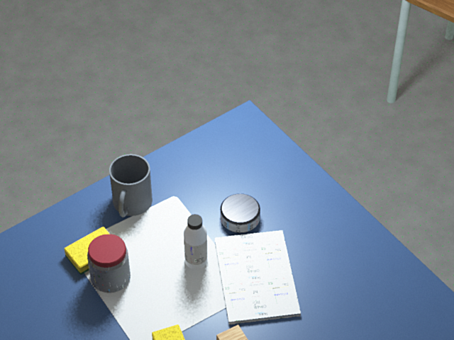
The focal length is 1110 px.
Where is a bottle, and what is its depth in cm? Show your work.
Position in the image: (195, 243)
Edge pixels: (184, 241), (206, 241)
Apparent size = 206 - 184 = 22 px
True size: about 4.5 cm
Depth = focal length * true size / apparent size = 1110 * 4.5 / 22 = 227.0 cm
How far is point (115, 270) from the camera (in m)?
2.184
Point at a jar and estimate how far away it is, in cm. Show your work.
Position in the image: (108, 263)
Edge pixels: (105, 234), (111, 291)
Apparent size = sqrt((111 - 105)^2 + (291 - 234)^2) = 57 px
True size: about 11.7 cm
Depth = focal length * true size / apparent size = 1110 * 11.7 / 57 = 227.8 cm
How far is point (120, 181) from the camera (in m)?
2.397
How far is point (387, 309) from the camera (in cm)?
221.8
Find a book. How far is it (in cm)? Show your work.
Position in the image: (257, 278)
Edge pixels: (222, 282), (291, 271)
Apparent size = sqrt((291 - 222)^2 + (282 - 271)^2) = 70 px
True size: about 14.2 cm
Depth = focal length * true size / apparent size = 1110 * 14.2 / 70 = 225.2 cm
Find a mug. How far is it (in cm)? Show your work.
Position in the image: (130, 193)
Edge pixels: (127, 154), (134, 214)
Apparent size = sqrt((134 - 127)^2 + (214 - 154)^2) = 60 px
True size: about 13.0 cm
Depth = focal length * true size / apparent size = 1110 * 13.0 / 60 = 240.5 cm
